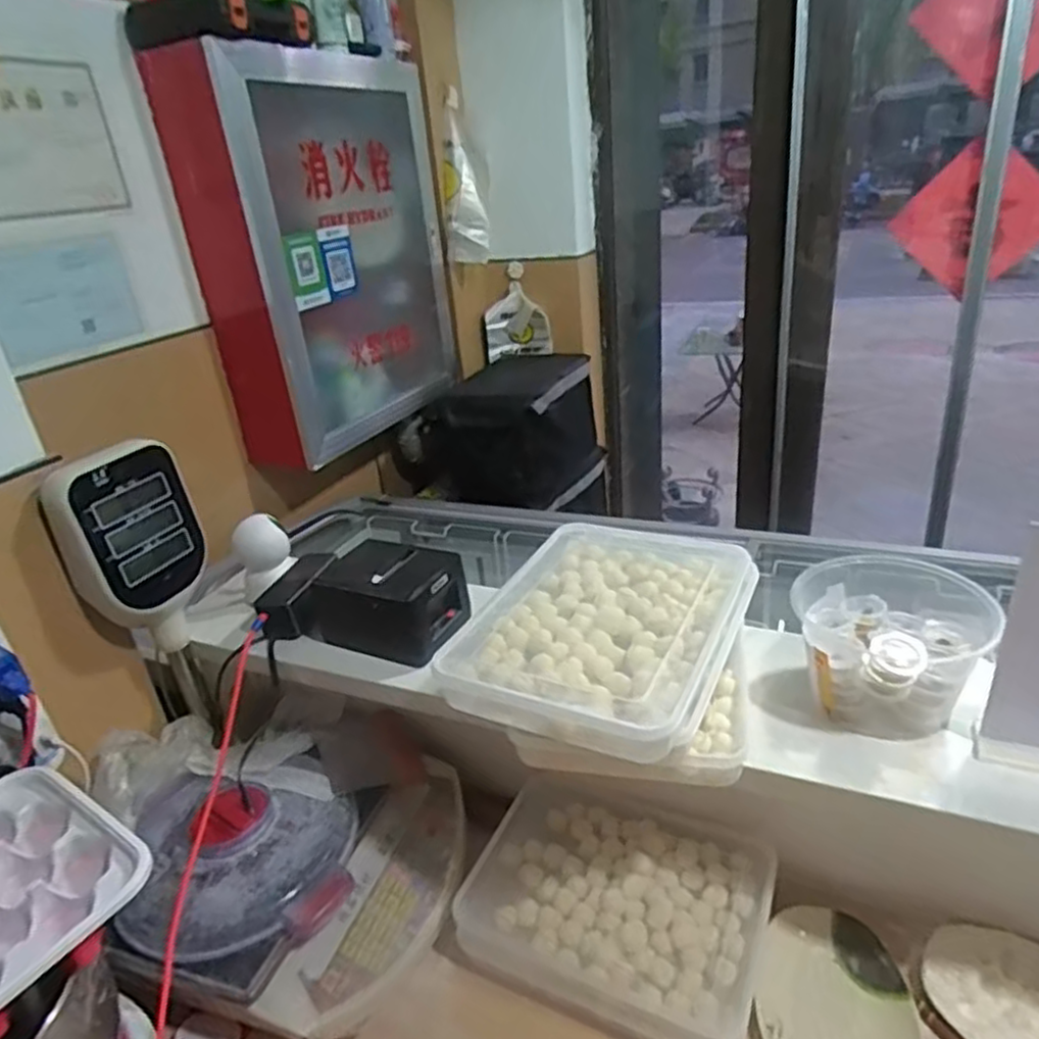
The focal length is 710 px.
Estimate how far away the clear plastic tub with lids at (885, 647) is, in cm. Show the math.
Endpoints: (796, 618), (1006, 618)
Real span ≈ 19.5 cm
Span in the image = 1006 − 796 = 210 px
Distance = focal length × real span / span in the image = 710 × 19.5 / 210 = 65.9 cm
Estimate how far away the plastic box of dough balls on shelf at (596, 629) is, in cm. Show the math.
Endpoints: (437, 655), (698, 726)
Real span ≈ 25.5 cm
Span in the image = √((698 − 437)² + (726 − 655)²) = 270 px
Distance = focal length × real span / span in the image = 710 × 25.5 / 270 = 67.1 cm
